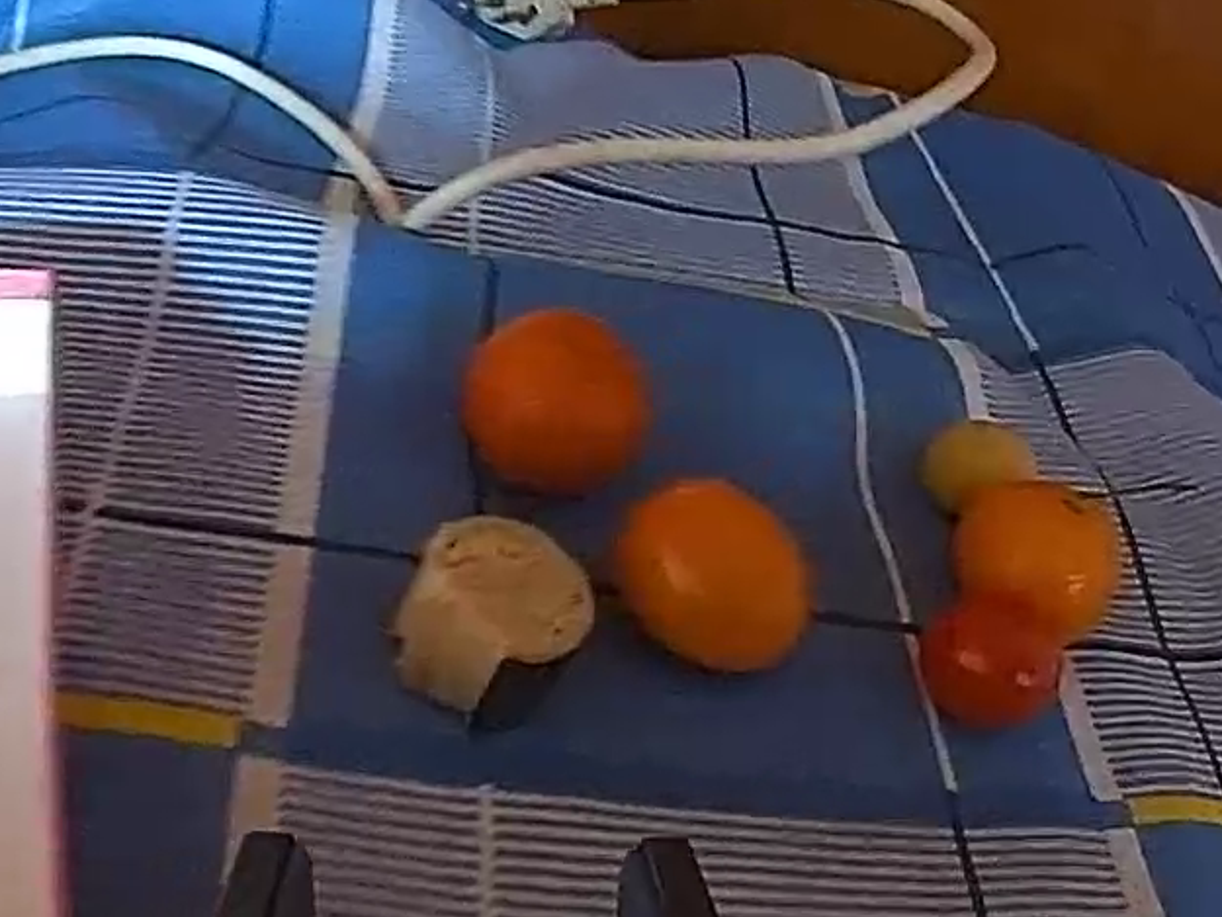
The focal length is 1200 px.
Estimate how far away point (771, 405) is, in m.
0.289
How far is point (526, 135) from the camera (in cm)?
35.9
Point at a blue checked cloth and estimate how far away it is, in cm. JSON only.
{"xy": [667, 796], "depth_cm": 21.1}
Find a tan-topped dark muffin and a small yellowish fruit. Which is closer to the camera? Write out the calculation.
Tan-topped dark muffin: pixel (495, 611), depth: about 20.4 cm
Small yellowish fruit: pixel (980, 460), depth: about 26.8 cm
Comparison: 20.4 < 26.8
Answer: tan-topped dark muffin
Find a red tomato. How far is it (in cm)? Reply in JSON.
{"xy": [990, 659], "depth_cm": 22.6}
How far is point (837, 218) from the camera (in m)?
0.361
